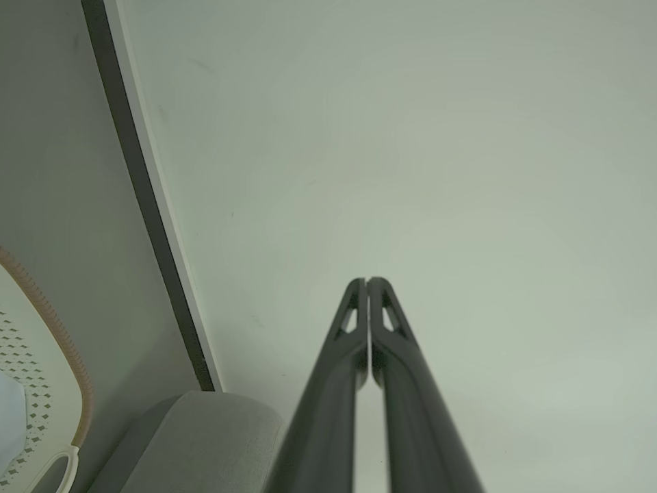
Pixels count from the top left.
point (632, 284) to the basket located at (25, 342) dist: 106 centimetres.
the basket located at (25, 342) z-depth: 40 centimetres.
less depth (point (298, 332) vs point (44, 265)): Point (44, 265).
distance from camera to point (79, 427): 42 centimetres.
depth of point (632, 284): 66 centimetres.
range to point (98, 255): 64 centimetres.
